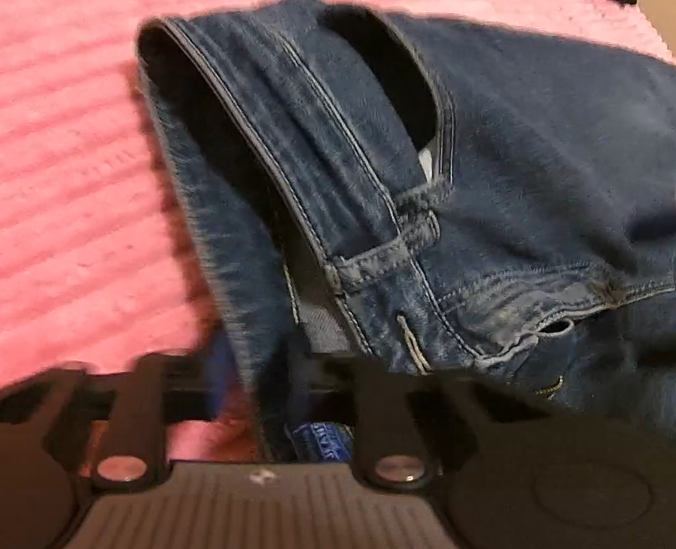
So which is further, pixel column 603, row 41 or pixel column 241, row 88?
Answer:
Pixel column 603, row 41.
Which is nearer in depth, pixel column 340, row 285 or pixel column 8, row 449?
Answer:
Pixel column 8, row 449.
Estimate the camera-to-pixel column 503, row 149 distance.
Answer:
0.230 metres.
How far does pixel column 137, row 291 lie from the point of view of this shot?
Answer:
0.157 metres.
